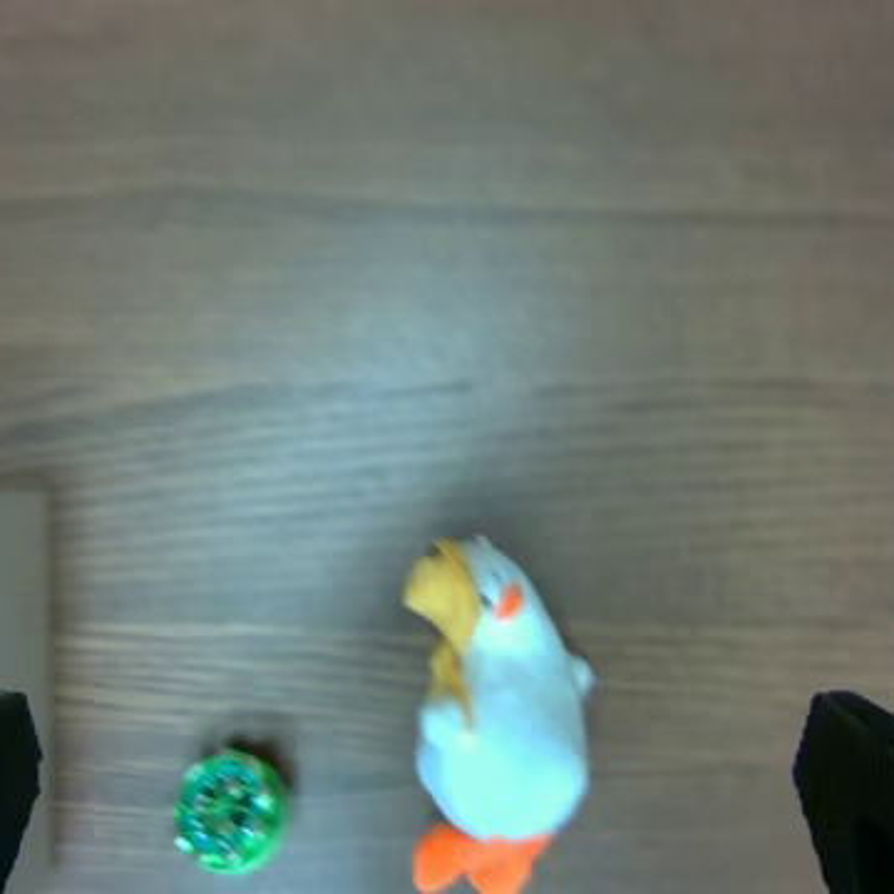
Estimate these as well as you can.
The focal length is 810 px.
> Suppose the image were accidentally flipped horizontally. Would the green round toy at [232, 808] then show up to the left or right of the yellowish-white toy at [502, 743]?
Right
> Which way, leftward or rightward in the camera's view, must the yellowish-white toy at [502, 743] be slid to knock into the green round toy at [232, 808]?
Leftward
